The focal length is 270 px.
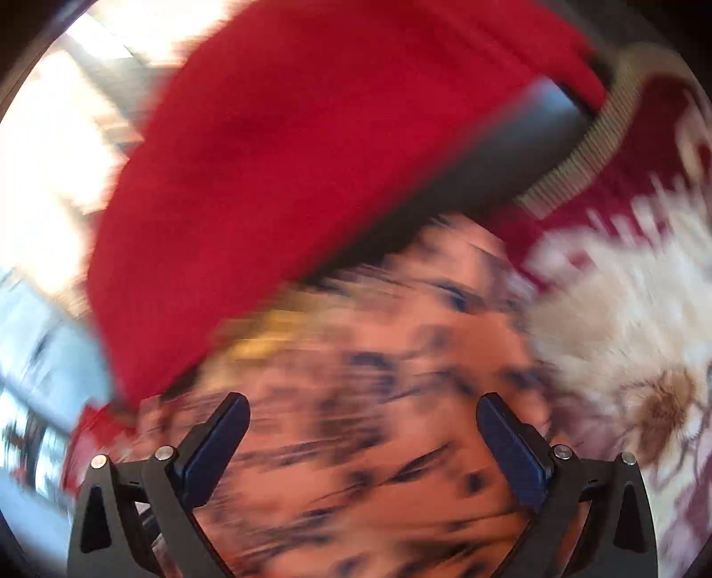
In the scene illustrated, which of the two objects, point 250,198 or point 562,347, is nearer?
point 562,347

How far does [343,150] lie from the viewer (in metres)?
0.208

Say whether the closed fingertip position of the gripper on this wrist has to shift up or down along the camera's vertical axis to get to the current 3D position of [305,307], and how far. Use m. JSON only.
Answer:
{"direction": "up", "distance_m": 0.038}

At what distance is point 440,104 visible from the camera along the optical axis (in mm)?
170

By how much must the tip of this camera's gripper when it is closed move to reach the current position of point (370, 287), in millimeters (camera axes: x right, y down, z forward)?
(7, -54, 85)

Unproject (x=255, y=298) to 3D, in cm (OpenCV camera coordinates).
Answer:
(-11.7, -1.3, 28.8)

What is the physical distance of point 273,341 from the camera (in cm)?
25.5

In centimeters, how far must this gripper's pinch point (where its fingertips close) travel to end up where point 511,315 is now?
9.1

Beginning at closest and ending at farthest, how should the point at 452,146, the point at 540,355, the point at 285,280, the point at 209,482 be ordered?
the point at 209,482 < the point at 540,355 < the point at 452,146 < the point at 285,280

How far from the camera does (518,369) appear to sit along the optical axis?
115 mm

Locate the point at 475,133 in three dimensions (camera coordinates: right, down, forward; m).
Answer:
(0.092, -0.143, 0.172)

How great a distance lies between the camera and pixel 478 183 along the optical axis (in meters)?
0.187

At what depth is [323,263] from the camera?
0.832 feet

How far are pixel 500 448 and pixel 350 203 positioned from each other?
210mm

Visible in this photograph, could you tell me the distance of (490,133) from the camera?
16.8 centimetres

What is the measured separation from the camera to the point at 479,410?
10.3 cm

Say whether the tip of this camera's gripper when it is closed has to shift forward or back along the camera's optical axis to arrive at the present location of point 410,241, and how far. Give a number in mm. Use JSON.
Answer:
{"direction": "forward", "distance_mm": 90}

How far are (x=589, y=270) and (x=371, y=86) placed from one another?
22.1 centimetres

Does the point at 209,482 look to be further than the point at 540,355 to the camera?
No

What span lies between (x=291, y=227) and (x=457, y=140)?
17.0 centimetres

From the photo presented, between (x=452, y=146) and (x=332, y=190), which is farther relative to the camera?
(x=332, y=190)

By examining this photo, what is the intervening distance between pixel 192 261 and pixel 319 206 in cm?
19.3

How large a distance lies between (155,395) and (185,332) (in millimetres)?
283

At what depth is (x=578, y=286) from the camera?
0.393 feet

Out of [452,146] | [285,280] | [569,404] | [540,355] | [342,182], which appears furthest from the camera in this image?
[285,280]

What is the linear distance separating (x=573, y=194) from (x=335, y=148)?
0.205 m

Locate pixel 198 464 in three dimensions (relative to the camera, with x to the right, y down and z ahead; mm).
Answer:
(-51, 49, 64)
